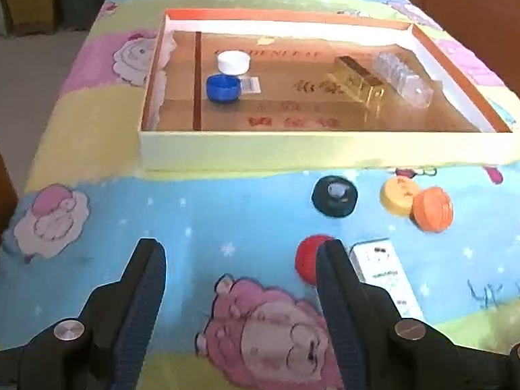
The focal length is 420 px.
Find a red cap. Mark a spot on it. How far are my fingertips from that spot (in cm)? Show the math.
Where the fingertips would meet: pixel (243, 250), depth: about 13.1 cm
Red cap: pixel (305, 254), depth: about 22.9 cm
Forward = object depth - fingertip depth = 22.9 - 13.1 = 9.8 cm
Right of the fingertips: about 3.5 cm
Down from the fingertips: about 2.9 cm
Total distance = sqrt(forward^2 + right^2 + down^2) = sqrt(9.8^2 + 3.5^2 + 2.9^2) = 10.8 cm
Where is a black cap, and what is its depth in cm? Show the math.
Position in the image: (334, 196)
Opposite edges: (314, 189), (355, 204)
Size in pixels = sqrt((355 - 314)^2 + (204 - 189)^2) = 44 px
True size: about 2.9 cm
Depth = focal length * true size / size in pixels = 420 * 2.9 / 44 = 27.7 cm
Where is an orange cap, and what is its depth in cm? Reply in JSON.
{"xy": [433, 210], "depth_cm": 25.5}
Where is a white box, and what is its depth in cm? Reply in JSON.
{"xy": [376, 266], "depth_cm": 22.4}
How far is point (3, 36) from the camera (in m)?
1.67
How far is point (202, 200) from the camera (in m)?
0.27
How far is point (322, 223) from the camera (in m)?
0.26
